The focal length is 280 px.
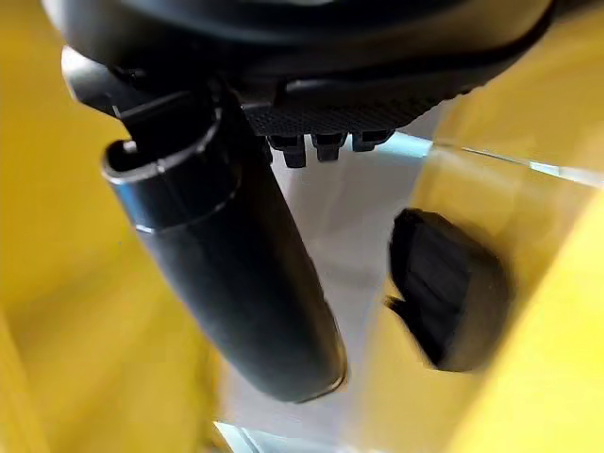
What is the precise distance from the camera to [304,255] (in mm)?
80

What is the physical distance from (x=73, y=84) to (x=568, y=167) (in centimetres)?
14.0

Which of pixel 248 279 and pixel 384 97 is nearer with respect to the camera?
pixel 248 279

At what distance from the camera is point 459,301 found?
13.2cm

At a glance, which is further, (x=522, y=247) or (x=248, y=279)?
(x=522, y=247)

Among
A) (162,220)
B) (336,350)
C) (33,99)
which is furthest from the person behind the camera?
(33,99)

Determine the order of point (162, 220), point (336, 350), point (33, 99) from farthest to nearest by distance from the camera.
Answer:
1. point (33, 99)
2. point (336, 350)
3. point (162, 220)

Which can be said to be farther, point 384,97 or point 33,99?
point 33,99

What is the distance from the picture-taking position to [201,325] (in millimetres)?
67

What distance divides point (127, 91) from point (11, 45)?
0.262 ft

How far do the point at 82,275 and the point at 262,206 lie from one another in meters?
0.120

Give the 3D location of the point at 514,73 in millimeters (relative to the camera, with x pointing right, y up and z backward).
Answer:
(75, 57, -100)

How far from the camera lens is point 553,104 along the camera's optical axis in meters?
0.097

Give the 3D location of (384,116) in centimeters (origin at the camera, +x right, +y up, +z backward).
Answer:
(3.0, 4.3, -10.4)

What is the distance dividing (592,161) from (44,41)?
0.197 metres

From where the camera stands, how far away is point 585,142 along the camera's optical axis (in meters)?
0.095

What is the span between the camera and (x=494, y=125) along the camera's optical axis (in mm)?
160

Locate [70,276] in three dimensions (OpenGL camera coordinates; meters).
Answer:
(-0.104, -0.019, -0.128)

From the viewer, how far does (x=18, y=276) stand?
4.17 inches

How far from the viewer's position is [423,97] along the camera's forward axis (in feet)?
0.282

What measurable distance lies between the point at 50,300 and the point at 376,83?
15.3 centimetres

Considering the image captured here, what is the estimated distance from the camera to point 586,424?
9.6 cm

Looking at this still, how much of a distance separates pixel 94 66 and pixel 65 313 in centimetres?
12.8
